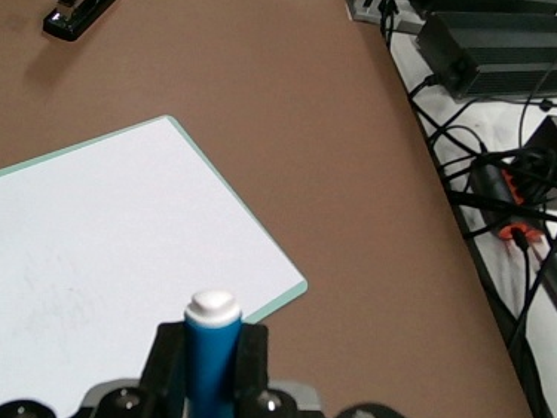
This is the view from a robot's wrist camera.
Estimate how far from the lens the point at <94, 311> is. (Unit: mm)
423 mm
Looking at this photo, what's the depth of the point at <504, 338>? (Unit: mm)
538 mm
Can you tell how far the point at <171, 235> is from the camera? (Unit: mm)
483 mm
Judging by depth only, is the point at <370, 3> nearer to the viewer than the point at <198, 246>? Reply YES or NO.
NO
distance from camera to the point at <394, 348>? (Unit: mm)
488 mm
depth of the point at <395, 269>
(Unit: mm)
538 mm
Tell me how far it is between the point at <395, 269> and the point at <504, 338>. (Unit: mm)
114 mm
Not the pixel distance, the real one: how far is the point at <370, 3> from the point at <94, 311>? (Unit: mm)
585 mm
